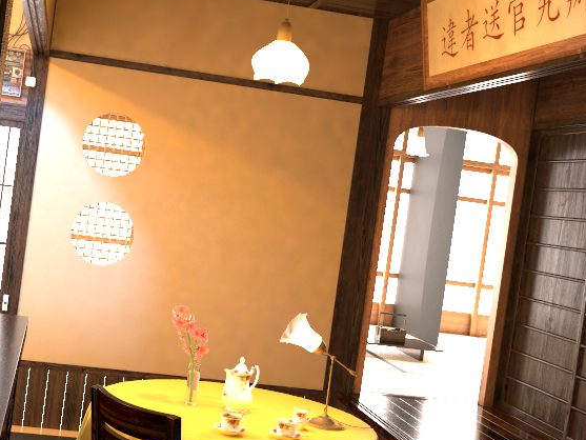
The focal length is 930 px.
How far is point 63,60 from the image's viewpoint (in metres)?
6.00

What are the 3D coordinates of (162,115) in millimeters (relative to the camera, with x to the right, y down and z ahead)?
(-871, -700, 6181)

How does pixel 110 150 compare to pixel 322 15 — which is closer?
pixel 322 15

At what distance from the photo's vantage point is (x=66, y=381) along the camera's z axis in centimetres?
609

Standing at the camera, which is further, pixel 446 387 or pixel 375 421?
pixel 446 387

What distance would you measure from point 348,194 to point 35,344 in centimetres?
236

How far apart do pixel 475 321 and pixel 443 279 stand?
5.43ft

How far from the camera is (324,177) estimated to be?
6474mm

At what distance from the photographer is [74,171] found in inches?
238

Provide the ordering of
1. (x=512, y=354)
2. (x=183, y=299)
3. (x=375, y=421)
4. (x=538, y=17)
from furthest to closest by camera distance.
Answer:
(x=512, y=354) → (x=183, y=299) → (x=375, y=421) → (x=538, y=17)

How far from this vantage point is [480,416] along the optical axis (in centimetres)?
646

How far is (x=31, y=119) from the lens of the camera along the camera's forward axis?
5.96m

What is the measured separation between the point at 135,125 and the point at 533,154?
36.4 feet

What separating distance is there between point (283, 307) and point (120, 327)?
1127 mm

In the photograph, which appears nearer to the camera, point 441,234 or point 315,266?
point 315,266

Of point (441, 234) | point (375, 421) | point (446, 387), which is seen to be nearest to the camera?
point (375, 421)

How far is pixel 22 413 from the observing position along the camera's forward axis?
603 centimetres

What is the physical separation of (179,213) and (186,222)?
0.08 m

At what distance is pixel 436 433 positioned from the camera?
572cm

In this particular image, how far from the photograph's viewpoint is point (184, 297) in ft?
20.6

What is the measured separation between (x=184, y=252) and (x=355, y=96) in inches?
62.5

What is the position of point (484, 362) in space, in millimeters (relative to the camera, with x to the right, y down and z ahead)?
(1374, 1031, 6903)

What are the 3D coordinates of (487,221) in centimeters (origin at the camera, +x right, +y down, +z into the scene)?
(229, 2, 1132)
